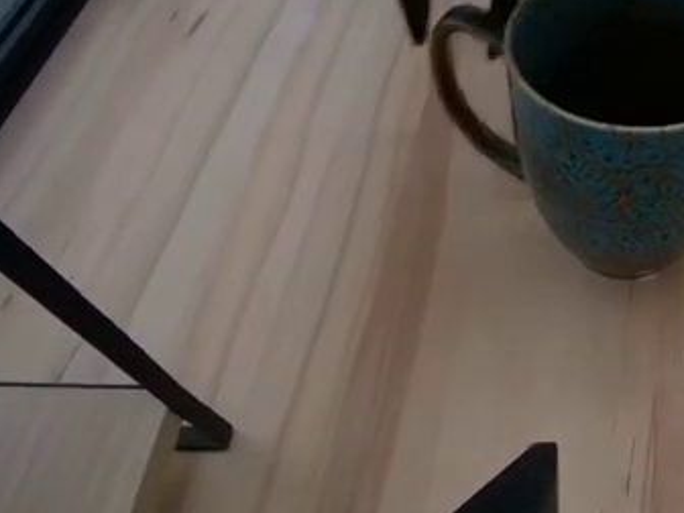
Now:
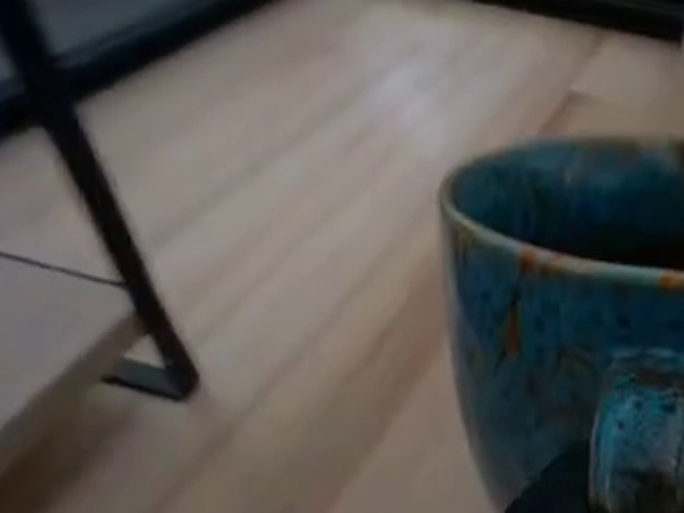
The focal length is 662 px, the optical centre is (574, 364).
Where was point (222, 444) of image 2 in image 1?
[274, 476]
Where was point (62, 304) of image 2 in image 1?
[109, 417]
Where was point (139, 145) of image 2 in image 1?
[61, 197]
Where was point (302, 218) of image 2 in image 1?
[249, 240]
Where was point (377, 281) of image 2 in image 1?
[341, 289]
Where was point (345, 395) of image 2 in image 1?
[353, 407]
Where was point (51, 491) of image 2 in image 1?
out of view
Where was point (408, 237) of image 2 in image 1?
[351, 233]
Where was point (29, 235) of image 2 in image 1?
[14, 326]
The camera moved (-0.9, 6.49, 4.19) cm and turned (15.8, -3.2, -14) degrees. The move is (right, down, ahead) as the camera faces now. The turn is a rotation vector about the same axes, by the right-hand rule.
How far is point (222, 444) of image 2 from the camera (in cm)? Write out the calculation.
Same point in image 1: (274, 476)
Lens distortion: small
Corrected for the turn = (274, 476) rotated by (-15.8, 3.2, 14) degrees = (256, 592)
Shift in y = 592 - 444 = 148 px
Pixels from centre = 592 - 364 = 228 px
Depth = (focal length · move down - pixels from centre · move ahead) / shift = (662 · 6.49 - 228 · 4.19) / 148 = (4296.38 - 955.32) / 148 = 3341.06 / 148 = 22.6 cm
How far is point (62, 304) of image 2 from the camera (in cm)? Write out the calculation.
Same point in image 1: (109, 417)
Lens distortion: too large to triangulate
Depth ≈ 20.4 cm
